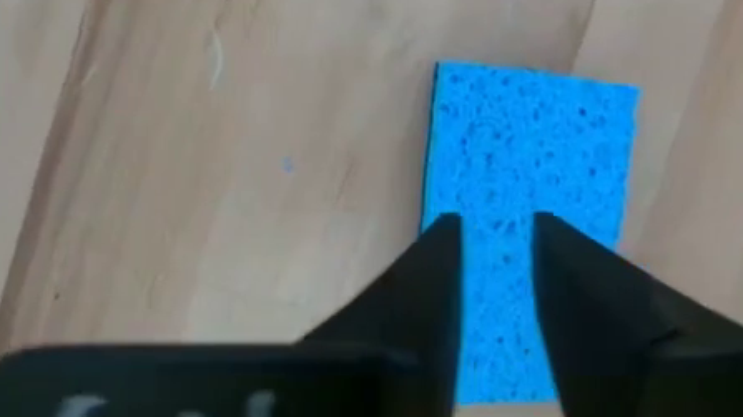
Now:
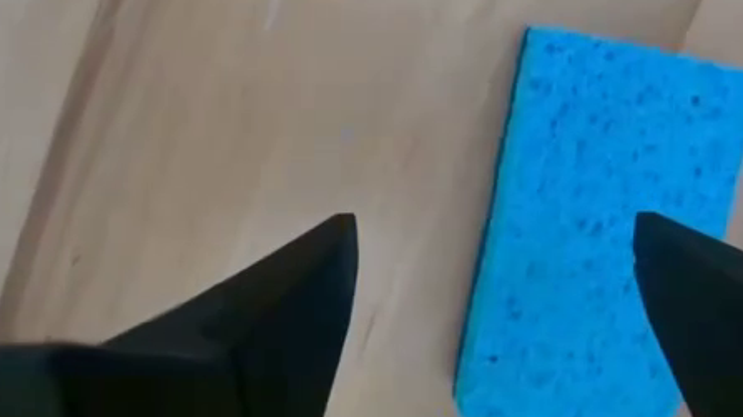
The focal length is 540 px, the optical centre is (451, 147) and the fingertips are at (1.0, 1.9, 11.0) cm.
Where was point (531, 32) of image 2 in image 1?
[439, 66]
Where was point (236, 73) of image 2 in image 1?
[191, 118]
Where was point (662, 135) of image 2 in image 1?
[558, 144]
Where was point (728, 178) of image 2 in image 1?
[619, 175]
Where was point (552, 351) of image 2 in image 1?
[484, 337]
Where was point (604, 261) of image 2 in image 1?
[520, 255]
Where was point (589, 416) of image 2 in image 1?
[522, 391]
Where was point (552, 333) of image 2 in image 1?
[482, 321]
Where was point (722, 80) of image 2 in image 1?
[603, 95]
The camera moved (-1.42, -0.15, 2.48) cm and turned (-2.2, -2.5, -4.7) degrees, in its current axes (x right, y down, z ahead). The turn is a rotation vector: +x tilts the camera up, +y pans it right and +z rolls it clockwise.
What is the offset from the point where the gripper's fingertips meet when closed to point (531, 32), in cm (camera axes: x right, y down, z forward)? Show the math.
Match in image 1: (439, 66)
Lens distortion: small
Without the rotation = (439, 66) rotated by (2.2, 2.5, 4.7) degrees = (470, 45)
Disparity in x = 470 - 531 = -61 px
Pixels from centre = 470 - 451 = 19 px
Depth = (focal length * move right - pixels from centre * move ahead) / disparity = (540 * (-1.42) - 19 * 2.48) / (-61) = (-766.8 - 47.12) / (-61) = -813.92 / (-61) = 13.3 cm
Right of the camera = (x - centre x) * depth / focal length = (531 - 451) * 13.3 / 540 = 2.0 cm
Down from the camera = (y - centre y) * depth / focal length = (32 - 147) * 13.3 / 540 = -2.8 cm
Offset = (right, down, depth) - fingertips = (2.0, -2.8, 13.3) - (1.0, 1.9, 11.0) = (1.0, -4.7, 2.3) cm
Is that point where the fingertips would close? no
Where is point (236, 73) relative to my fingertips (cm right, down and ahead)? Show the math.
Match in image 1: (191, 118)
Lens distortion: small, but the shift is too small to rely on once the turn is undone
Estimated depth ~ 12.8 cm
Right of the camera = (x - centre x) * depth / focal length = (236 - 451) * 12.8 / 540 = -5.1 cm
Down from the camera = (y - centre y) * depth / focal length = (73 - 147) * 12.8 / 540 = -1.8 cm
Offset = (right, down, depth) - fingertips = (-5.1, -1.8, 12.8) - (1.0, 1.9, 11.0) = (-6.1, -3.7, 1.8) cm
Is that point where the fingertips would close? no
